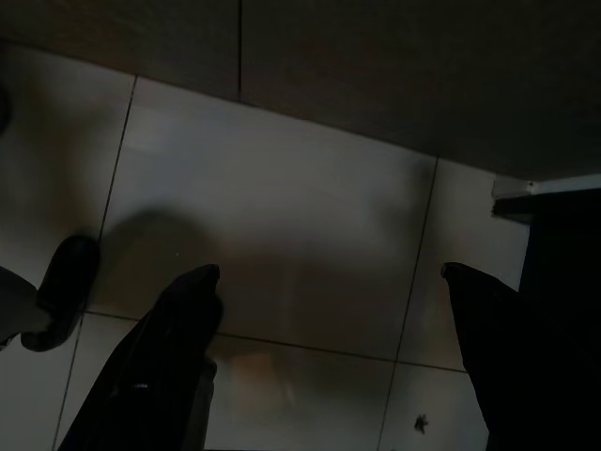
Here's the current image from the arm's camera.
the point at <230, 60> or the point at <530, 94> farther away: the point at <230, 60>
sensor-to-point at <376, 225> distance: 69.8 cm
depth excess of the point at <293, 335> over the point at <270, 73>: 18.0 cm
the point at <200, 56> range from camera: 48.6 cm
